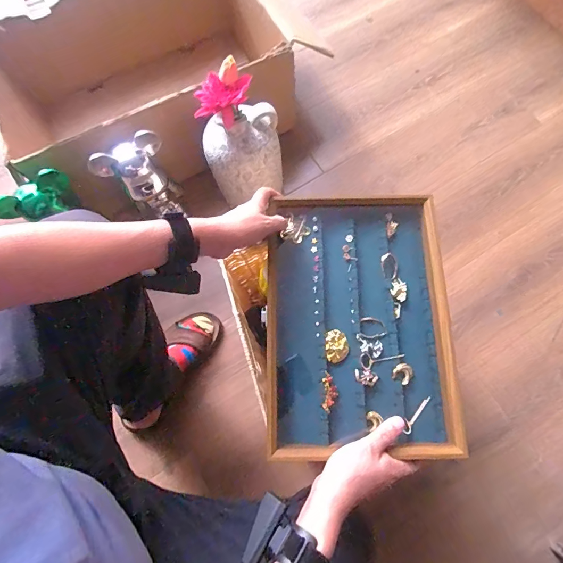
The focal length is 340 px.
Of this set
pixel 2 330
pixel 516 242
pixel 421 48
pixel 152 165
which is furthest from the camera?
pixel 421 48

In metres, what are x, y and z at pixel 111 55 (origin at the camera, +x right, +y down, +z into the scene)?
(-0.456, -0.608, 0.914)

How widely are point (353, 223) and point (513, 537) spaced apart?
69.6 centimetres

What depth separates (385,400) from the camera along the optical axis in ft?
1.532

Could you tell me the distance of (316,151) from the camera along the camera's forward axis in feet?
3.017

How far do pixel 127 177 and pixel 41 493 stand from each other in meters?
0.552

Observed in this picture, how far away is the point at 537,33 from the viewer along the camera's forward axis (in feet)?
3.353

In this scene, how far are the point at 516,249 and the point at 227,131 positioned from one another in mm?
737

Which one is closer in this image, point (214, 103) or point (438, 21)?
point (214, 103)

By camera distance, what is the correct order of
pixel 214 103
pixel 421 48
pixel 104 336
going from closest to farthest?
pixel 104 336 < pixel 214 103 < pixel 421 48

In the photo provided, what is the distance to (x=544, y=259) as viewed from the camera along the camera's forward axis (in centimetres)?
81.2

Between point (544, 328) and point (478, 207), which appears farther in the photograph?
point (478, 207)

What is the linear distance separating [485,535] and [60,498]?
2.533 feet

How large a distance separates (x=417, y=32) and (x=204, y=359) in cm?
115.1

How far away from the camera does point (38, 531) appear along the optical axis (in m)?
0.276

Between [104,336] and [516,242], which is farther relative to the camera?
[516,242]

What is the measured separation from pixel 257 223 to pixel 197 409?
51.2cm

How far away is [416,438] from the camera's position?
457mm

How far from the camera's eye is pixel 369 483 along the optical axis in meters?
0.392

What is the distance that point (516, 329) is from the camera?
0.773m

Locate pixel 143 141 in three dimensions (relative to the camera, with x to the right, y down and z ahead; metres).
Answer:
(-0.265, -0.270, 0.658)

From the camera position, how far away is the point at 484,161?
2.924 feet

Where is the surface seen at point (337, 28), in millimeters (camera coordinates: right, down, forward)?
(178, -803, 1043)
